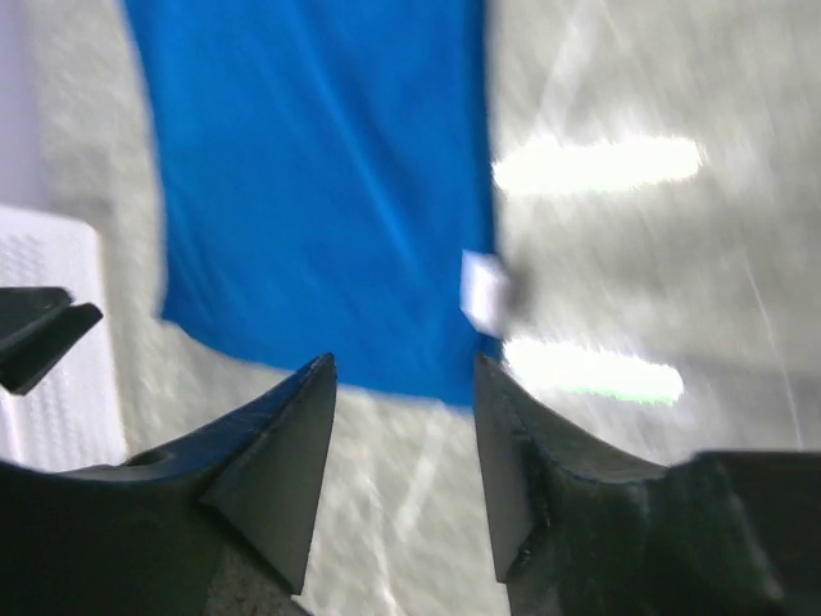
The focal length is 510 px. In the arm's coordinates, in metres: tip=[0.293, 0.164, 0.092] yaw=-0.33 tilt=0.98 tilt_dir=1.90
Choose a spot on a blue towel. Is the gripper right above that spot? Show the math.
Blue towel: pixel (321, 127)
Going straight down, the gripper lands at: (540, 327)
Offset right in the image ~ -0.128 m
Offset up in the image ~ 0.093 m
Image right, in the arm's axes = (cos(yaw), sin(yaw)) = (cos(-0.33), sin(-0.33)) = (0.946, -0.324)
Image up, in the arm's axes = (-sin(yaw), cos(yaw)) = (0.324, 0.946)
Move = offset right * image right + offset up * image up = -0.128 * (0.946, -0.324) + 0.093 * (0.324, 0.946) = (-0.091, 0.129) m
New position = tip + move = (0.293, 0.164) + (-0.091, 0.129) = (0.202, 0.293) m
Length of the move = sqrt((-0.091)**2 + 0.129**2) = 0.158 m
Lined up (within 0.02 m)? 0.158 >= 0.02, so no
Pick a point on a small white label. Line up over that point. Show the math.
Small white label: pixel (485, 282)
Going straight down, the gripper lands at: (540, 327)
Offset right in the image ~ -0.023 m
Offset up in the image ~ 0.018 m
Image right, in the arm's axes = (cos(yaw), sin(yaw)) = (cos(-0.33), sin(-0.33)) = (0.946, -0.324)
Image up, in the arm's axes = (-sin(yaw), cos(yaw)) = (0.324, 0.946)
Move = offset right * image right + offset up * image up = -0.023 * (0.946, -0.324) + 0.018 * (0.324, 0.946) = (-0.016, 0.024) m
New position = tip + move = (0.293, 0.164) + (-0.016, 0.024) = (0.277, 0.188) m
Length of the move = sqrt((-0.016)**2 + 0.024**2) = 0.029 m
Lined up before moving (within 0.02 m)? 0.029 >= 0.02, so no
